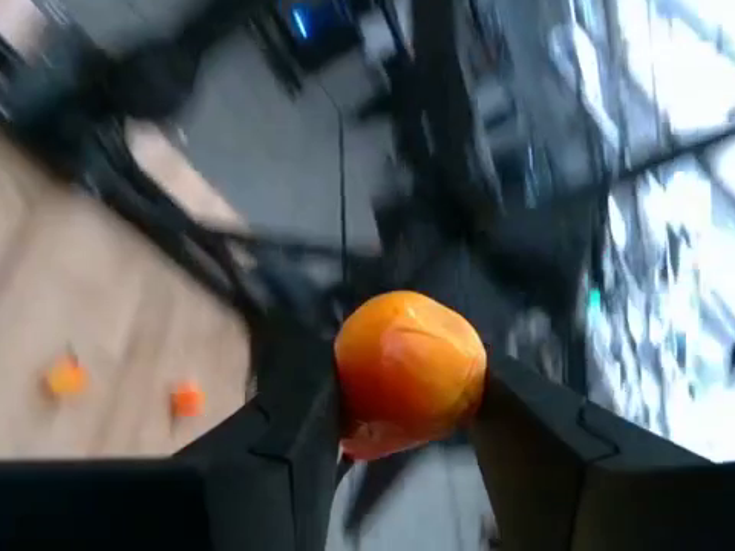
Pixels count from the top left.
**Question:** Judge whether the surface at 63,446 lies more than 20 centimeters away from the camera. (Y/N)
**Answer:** Y

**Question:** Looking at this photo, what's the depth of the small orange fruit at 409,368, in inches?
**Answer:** 3.5 inches

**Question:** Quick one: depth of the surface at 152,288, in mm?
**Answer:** 566 millimeters

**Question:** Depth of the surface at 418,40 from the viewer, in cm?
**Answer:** 34.5 centimeters

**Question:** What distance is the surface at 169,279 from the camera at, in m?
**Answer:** 0.596 meters

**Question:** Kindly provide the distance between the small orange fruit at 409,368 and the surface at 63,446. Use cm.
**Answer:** 43.0 centimeters

